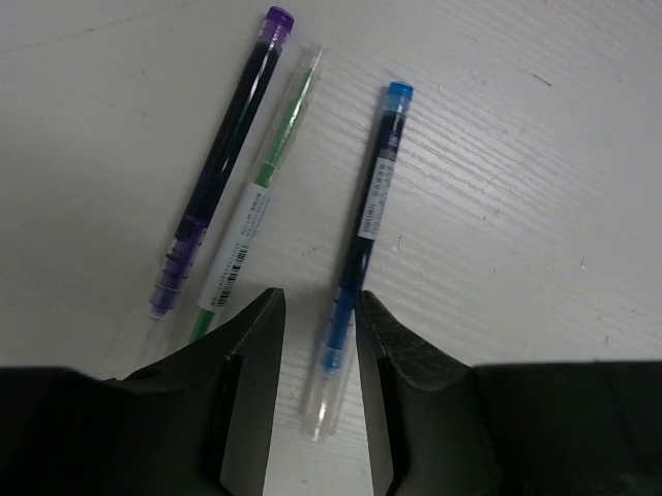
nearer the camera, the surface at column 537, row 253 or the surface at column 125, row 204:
the surface at column 125, row 204
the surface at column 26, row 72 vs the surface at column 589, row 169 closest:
the surface at column 26, row 72
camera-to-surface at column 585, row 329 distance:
7 inches
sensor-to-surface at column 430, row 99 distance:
6 inches
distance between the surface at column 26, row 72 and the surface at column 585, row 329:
10 inches
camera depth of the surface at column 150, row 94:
5 inches
